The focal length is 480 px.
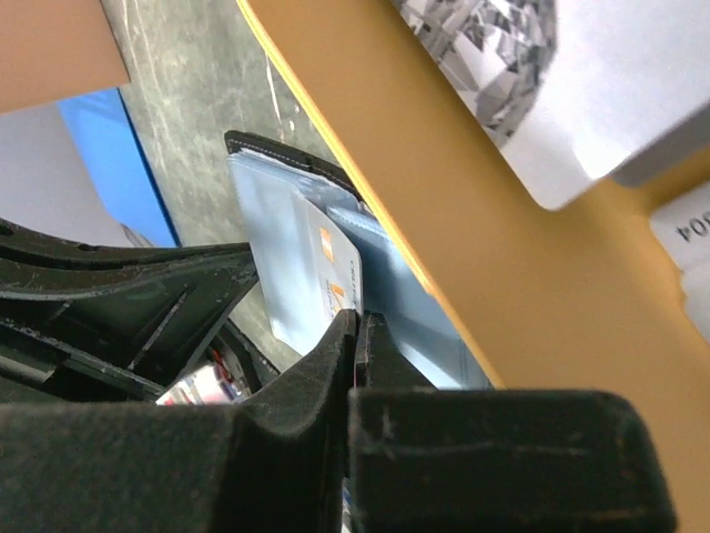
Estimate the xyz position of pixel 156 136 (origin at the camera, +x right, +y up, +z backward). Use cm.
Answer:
(-13.2, 8.7, -32.8)

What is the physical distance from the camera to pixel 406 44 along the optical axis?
0.251 feet

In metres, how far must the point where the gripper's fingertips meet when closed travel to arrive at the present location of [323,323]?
0.05

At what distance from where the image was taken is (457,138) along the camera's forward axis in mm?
73

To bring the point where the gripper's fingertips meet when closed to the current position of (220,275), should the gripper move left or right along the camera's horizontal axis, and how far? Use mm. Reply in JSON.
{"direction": "left", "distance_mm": 67}

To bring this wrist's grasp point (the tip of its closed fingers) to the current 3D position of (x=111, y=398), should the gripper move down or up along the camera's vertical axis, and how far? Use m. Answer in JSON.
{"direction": "down", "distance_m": 0.043}

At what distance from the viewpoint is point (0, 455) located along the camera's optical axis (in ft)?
0.11

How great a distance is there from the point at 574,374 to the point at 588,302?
12 millimetres

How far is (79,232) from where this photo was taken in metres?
0.64

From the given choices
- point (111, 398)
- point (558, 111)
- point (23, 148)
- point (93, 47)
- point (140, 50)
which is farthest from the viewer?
point (23, 148)

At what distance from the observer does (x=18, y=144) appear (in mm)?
569

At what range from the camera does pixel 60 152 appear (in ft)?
1.95

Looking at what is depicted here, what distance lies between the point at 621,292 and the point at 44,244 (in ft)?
0.77

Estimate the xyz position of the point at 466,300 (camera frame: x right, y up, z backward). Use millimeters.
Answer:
(15, -5, -64)

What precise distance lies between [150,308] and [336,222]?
11.8 cm

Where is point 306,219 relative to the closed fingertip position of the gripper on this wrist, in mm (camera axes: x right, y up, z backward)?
(-20, 34, -20)

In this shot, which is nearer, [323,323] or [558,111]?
[558,111]

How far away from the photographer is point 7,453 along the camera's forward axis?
0.03 m

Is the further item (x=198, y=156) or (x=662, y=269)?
(x=198, y=156)

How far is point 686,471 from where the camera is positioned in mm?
66

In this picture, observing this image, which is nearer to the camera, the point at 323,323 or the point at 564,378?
the point at 564,378

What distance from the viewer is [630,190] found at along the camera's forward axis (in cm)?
7.4

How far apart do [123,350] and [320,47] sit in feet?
0.65

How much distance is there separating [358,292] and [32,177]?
0.59m

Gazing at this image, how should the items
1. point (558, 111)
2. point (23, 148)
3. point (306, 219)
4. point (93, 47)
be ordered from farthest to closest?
point (23, 148) > point (93, 47) > point (306, 219) > point (558, 111)

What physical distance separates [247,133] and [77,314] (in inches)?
4.26

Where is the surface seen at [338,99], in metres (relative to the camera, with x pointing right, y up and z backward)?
(-0.002, 0.024, -0.070)
